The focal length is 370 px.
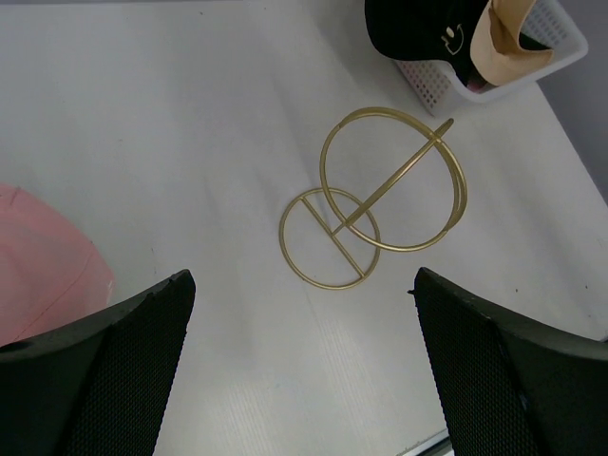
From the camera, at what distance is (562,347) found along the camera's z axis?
0.071 metres

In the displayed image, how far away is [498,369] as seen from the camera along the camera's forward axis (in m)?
0.084

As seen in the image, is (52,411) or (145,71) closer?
(52,411)

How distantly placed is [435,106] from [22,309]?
1.965 ft

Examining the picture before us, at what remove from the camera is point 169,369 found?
0.123 metres

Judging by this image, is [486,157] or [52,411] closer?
[52,411]

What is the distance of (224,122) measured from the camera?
51.6 cm

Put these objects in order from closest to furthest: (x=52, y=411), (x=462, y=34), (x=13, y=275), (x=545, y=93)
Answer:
(x=52, y=411)
(x=13, y=275)
(x=462, y=34)
(x=545, y=93)

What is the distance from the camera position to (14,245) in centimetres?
21.1

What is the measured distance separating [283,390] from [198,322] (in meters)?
0.126

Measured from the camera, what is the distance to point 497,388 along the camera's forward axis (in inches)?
3.34

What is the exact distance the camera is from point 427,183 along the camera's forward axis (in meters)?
0.585

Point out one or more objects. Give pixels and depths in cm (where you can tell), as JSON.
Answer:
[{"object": "stand", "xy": [379, 199]}, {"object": "black hat", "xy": [418, 28], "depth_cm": 51.9}, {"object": "basket", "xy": [555, 45], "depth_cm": 68.0}]

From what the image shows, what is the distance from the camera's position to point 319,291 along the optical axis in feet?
1.569

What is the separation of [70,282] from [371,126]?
481 mm

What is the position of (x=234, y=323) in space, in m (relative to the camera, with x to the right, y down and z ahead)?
(-0.086, 0.109, 0.435)

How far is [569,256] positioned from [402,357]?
0.373 metres

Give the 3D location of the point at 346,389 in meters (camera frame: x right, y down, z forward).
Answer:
(0.047, 0.193, 0.448)
